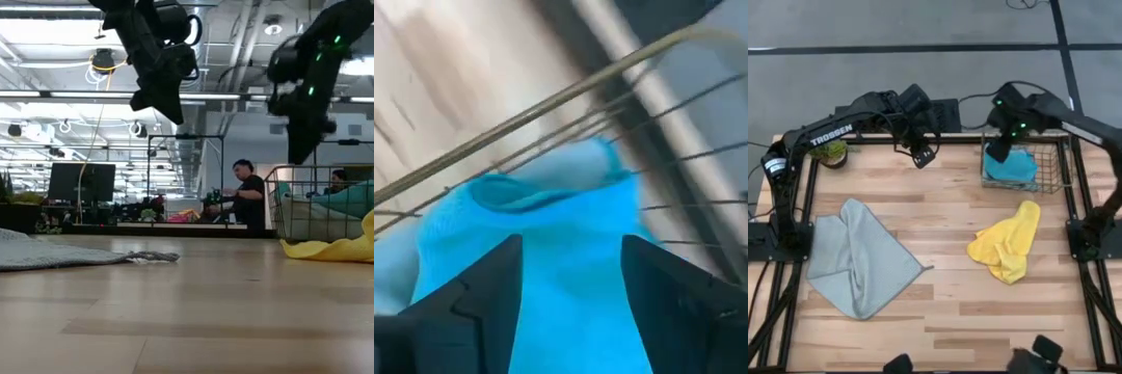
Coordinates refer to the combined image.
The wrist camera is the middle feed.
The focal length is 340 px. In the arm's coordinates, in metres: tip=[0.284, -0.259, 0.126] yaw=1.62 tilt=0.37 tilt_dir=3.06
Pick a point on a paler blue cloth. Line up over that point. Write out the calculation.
Paler blue cloth: at (374, 280)
Going straight down, the gripper lands at: (546, 215)
Offset right in the image ~ -0.090 m
Offset up in the image ~ -0.027 m
Image right, in the arm's axes = (cos(yaw), sin(yaw)) = (cos(1.62), sin(1.62)) = (-0.049, 0.999)
Image up, in the arm's axes = (-sin(yaw), cos(yaw)) = (-0.999, -0.049)
Move = offset right * image right + offset up * image up = -0.090 * (-0.049, 0.999) + (-0.027) * (-0.999, -0.049) = (0.031, -0.089) m
Goal = tip + move = (0.284, -0.259) + (0.031, -0.089) = (0.315, -0.348) m
Length of the move = sqrt(0.031**2 + (-0.089)**2) = 0.094 m
Lined up to begin with (within 0.02 m)? 0.094 >= 0.02, so no
